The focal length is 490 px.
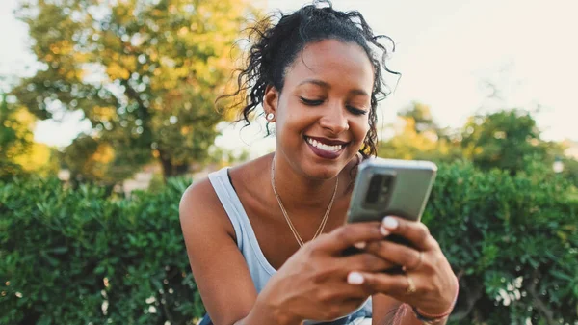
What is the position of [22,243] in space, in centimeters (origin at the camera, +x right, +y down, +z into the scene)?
(-180, 55, 328)

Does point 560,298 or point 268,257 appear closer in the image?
point 268,257

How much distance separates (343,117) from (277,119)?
33 centimetres

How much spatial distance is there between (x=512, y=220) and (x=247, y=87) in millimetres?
2168

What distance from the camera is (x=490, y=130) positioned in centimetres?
1817

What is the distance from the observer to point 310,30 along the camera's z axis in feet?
6.63

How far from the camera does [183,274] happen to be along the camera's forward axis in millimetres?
3438

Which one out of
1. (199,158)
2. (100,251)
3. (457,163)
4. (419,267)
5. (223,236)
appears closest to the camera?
(419,267)

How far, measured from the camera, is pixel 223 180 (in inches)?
91.4

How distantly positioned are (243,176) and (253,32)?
0.79 m

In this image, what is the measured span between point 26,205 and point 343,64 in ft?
8.73

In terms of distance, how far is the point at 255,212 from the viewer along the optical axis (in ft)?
7.63

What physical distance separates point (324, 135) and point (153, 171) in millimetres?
35282

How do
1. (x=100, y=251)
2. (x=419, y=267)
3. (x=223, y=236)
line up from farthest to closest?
(x=100, y=251) > (x=223, y=236) > (x=419, y=267)

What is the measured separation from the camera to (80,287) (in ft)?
10.9

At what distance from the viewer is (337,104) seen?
1.77 m

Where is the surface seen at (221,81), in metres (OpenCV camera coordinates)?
(-3.30, -3.93, 23.62)

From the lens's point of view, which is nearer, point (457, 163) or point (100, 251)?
point (100, 251)

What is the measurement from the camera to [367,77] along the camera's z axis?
1.83 metres

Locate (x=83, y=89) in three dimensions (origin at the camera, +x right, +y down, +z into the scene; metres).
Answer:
(-9.87, -3.51, 23.31)

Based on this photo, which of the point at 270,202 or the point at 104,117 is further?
the point at 104,117

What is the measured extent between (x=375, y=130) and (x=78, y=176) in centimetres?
2704

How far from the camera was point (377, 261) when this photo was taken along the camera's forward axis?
3.82 ft
